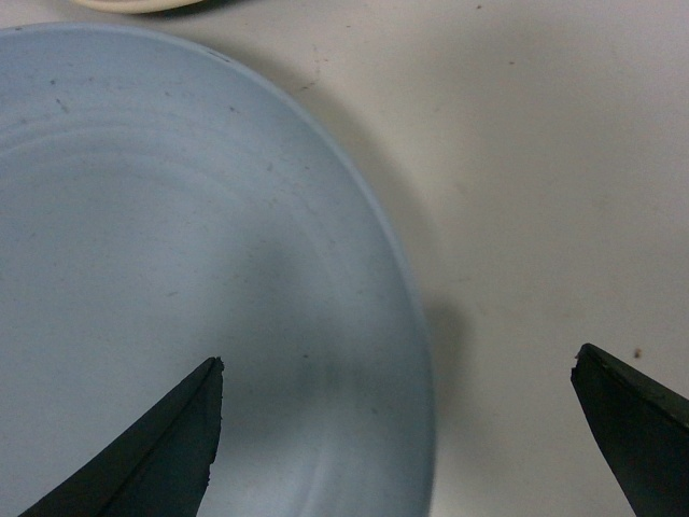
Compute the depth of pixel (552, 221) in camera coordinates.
13.9 cm
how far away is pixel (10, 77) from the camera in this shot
14.0 cm
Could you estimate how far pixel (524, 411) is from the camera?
13.0 cm
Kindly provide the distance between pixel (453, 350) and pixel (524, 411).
2.8 cm
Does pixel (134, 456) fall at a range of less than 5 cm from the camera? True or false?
false
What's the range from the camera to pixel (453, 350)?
13.5 cm
